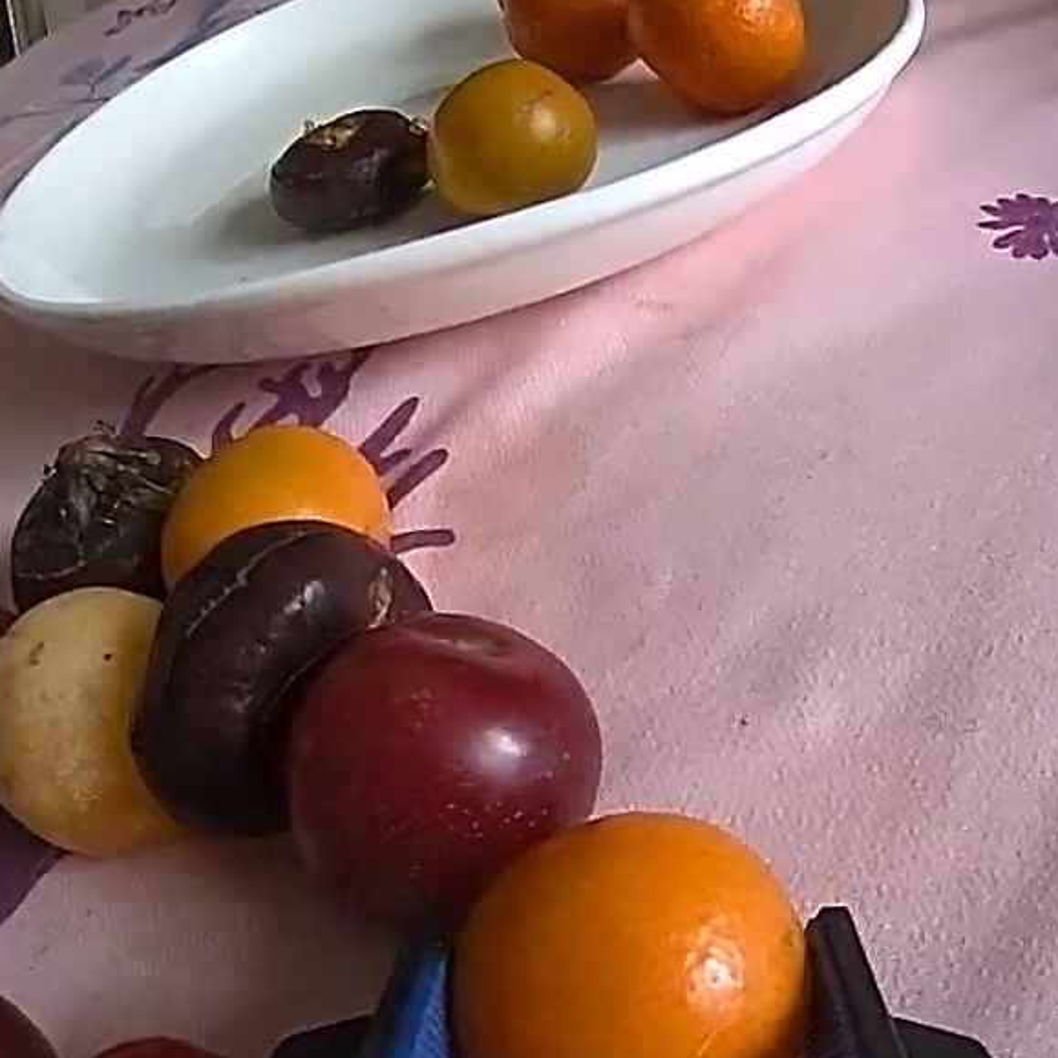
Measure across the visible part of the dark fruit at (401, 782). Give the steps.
Real size: about 3.8 cm
Edges: (304, 861), (557, 657)
Size in pixels = sqrt((557 - 304)^2 + (861 - 657)^2) = 325 px
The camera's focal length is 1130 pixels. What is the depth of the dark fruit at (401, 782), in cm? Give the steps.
Depth = focal length * real size / size in pixels = 1130 * 3.8 / 325 = 13.2 cm
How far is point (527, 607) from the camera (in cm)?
17.7
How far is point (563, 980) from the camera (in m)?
0.104
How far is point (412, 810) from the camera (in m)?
0.121
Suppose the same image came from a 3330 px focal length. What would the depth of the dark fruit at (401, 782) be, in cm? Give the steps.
Depth = focal length * real size / size in pixels = 3330 * 3.8 / 325 = 38.9 cm
